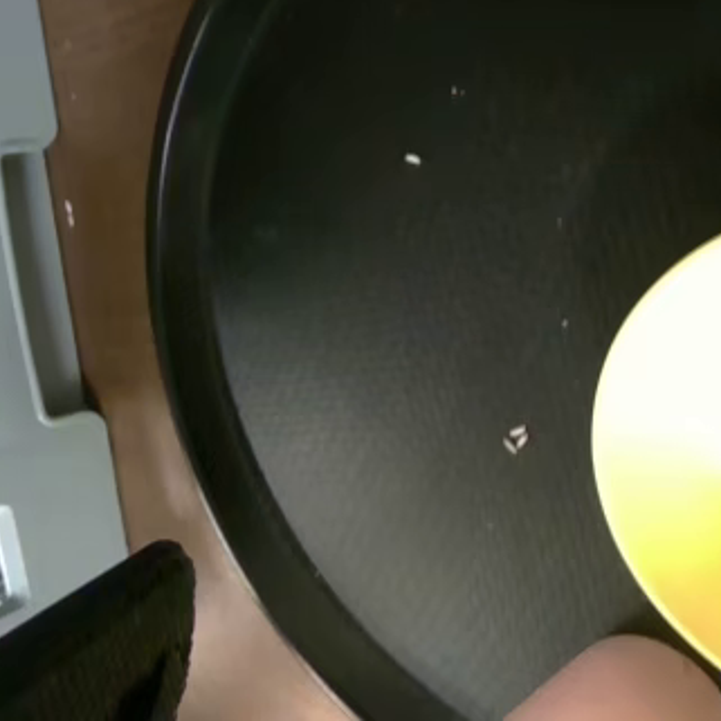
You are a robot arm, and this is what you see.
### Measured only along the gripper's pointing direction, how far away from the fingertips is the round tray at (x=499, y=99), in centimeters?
17

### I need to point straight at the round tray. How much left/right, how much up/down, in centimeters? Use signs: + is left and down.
-1, -4

